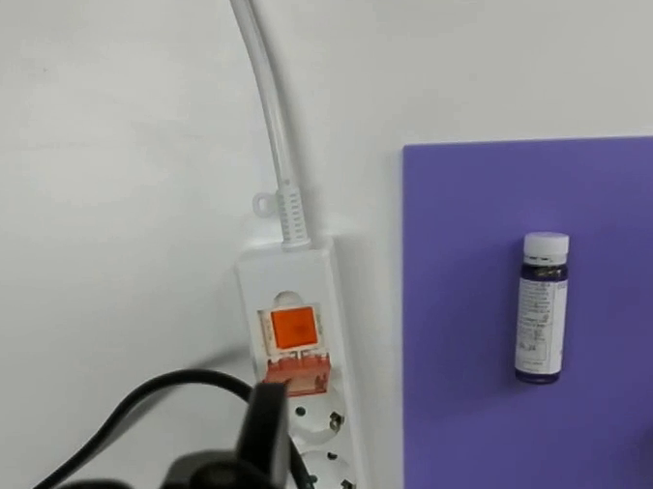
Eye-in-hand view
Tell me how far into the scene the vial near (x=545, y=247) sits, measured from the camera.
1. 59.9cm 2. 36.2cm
2. 36.2cm

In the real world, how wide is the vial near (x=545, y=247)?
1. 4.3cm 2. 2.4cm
2. 2.4cm

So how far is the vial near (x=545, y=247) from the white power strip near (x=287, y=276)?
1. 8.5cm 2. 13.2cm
2. 13.2cm

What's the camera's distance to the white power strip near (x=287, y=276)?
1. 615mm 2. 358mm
2. 358mm

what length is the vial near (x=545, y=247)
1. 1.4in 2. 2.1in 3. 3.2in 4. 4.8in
3. 3.2in

